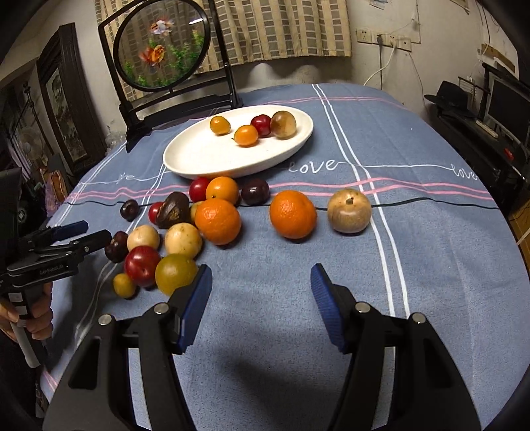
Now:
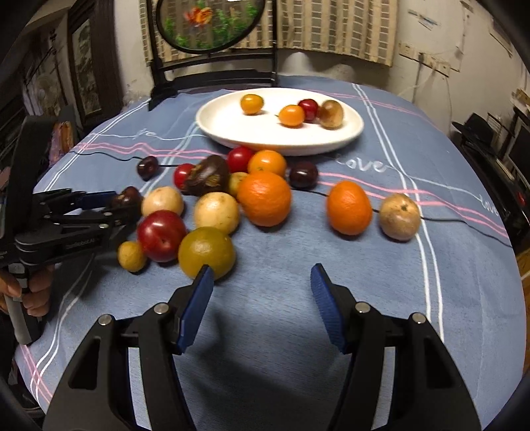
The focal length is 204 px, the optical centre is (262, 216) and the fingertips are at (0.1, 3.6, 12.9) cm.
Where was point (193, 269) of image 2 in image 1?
[167, 288]
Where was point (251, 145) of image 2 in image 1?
[206, 175]
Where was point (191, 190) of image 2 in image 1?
[161, 225]
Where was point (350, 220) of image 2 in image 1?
[292, 226]
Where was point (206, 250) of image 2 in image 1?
[173, 272]
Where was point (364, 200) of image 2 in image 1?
[303, 205]
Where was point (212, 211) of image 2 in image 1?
[176, 240]
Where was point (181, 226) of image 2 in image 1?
[156, 256]
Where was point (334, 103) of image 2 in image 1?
[283, 114]
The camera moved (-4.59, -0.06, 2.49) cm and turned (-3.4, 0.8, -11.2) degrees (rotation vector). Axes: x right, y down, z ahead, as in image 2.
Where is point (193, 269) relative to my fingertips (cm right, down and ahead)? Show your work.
Same point in image 1: (167, 288)
Lens distortion: too large to triangulate
Estimated depth ~ 12.5 cm
Right of the camera ~ -4.5 cm
Down from the camera ~ 3.4 cm
Offset = (right, down, depth) - fingertips = (-4.5, 3.4, 12.5) - (0.1, 3.6, 12.9) = (-4.6, -0.2, -0.4) cm
Between the fingers? maybe
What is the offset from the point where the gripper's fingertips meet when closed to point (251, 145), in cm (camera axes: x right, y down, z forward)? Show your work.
Same point in image 1: (206, 175)
Lens distortion: small
With the camera's turn undone = (206, 175) rotated by (3.4, -0.8, 11.2) degrees = (212, 151)
Parallax in x = 212 - 251 = -39 px
Pixels from centre = 212 - 262 = -50 px
Depth = (focal length * move right - pixels from centre * move ahead) / parallax = (204 * (-4.59) - (-50) * 2.49) / (-39) = (-936.36 - (-124.5)) / (-39) = -811.86 / (-39) = 20.8 cm
Right of the camera ~ -1.2 cm
Down from the camera ~ -7.6 cm
Offset = (right, down, depth) - fingertips = (-1.2, -7.6, 20.8) - (0.1, 3.6, 12.9) = (-1.3, -11.2, 7.9) cm
Between the fingers? no
